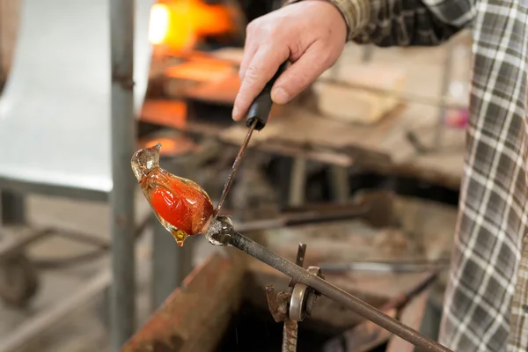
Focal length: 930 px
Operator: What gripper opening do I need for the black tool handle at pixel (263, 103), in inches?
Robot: 0.8
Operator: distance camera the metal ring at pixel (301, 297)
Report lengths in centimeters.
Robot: 95.5
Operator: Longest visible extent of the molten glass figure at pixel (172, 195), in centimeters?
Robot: 11.0
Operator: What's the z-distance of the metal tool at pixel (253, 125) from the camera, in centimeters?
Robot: 107.6
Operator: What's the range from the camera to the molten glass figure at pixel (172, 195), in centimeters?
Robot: 98.7
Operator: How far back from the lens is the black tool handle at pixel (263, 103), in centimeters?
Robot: 111.0
